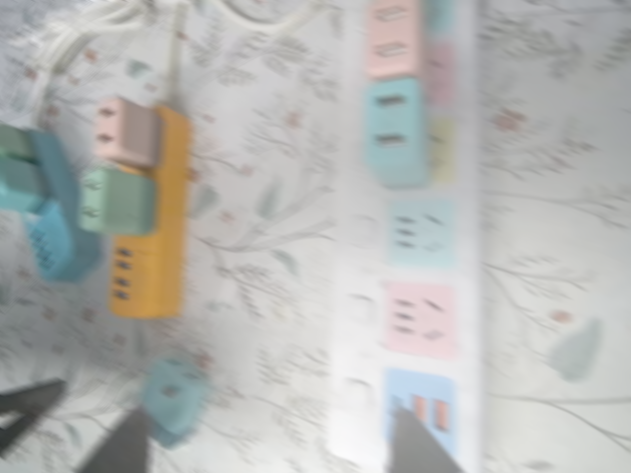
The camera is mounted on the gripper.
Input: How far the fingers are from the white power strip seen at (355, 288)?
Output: Approx. 13.7 cm
